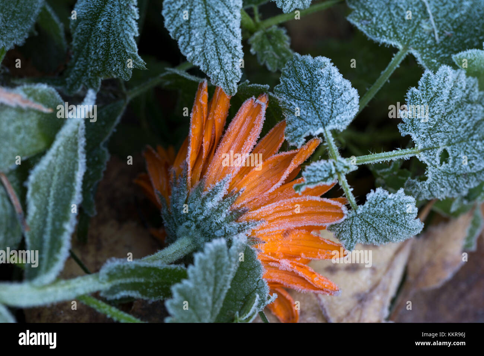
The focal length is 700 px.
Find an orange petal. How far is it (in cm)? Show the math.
Location: (197, 127)
Endpoints: (188, 188), (204, 80)
Apparent size = √((204 − 188)² + (188 − 80)²) = 109 px
True size ≈ 2.8 cm
Depth = focal length × true size / apparent size = 700 × 2.8 / 109 = 18.0 cm
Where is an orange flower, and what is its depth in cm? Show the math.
Location: (254, 191)
Endpoints: (192, 110), (337, 292)
Apparent size = √((337 − 192)² + (292 − 110)²) = 233 px
True size ≈ 5.9 cm
Depth = focal length × true size / apparent size = 700 × 5.9 / 233 = 17.7 cm
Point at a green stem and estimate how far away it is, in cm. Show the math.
Location: (340, 175)
Endpoints: (324, 129), (354, 210)
Apparent size = √((354 − 324)² + (210 − 129)²) = 86 px
True size ≈ 2.1 cm
Depth = focal length × true size / apparent size = 700 × 2.1 / 86 = 17.1 cm
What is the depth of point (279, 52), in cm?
20.5
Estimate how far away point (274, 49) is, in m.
0.205
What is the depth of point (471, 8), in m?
0.204
